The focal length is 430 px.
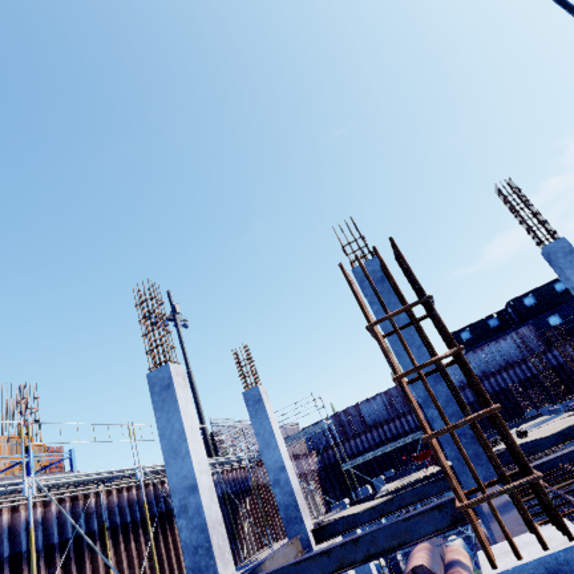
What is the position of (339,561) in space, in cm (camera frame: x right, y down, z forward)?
(84, 448, 754)

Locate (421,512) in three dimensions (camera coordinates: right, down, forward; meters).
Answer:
(2.12, 3.53, 7.21)

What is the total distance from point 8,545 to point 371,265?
36.2ft

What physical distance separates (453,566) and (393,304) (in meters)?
15.0

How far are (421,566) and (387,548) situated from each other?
9.72m

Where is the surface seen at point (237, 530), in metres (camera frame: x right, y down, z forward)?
(-2.34, 11.03, 20.62)

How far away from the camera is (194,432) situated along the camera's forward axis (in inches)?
359

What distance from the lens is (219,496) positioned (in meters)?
20.4

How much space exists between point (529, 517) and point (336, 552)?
5.90 meters

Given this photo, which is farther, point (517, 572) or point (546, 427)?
point (546, 427)

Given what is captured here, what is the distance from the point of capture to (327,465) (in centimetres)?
3620

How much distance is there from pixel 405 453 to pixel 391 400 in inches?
189

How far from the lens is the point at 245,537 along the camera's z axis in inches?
825

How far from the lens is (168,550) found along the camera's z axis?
51.9 ft

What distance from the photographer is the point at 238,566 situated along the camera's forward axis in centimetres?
1907

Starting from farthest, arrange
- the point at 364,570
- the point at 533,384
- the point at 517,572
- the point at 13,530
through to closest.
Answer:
the point at 533,384 → the point at 364,570 → the point at 13,530 → the point at 517,572

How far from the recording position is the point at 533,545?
8.87ft

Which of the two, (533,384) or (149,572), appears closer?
(149,572)

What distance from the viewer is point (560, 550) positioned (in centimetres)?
245

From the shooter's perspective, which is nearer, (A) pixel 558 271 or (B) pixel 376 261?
(B) pixel 376 261

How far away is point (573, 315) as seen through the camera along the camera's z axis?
117 ft

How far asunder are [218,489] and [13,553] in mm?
10624

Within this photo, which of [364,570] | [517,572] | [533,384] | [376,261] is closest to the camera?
[517,572]
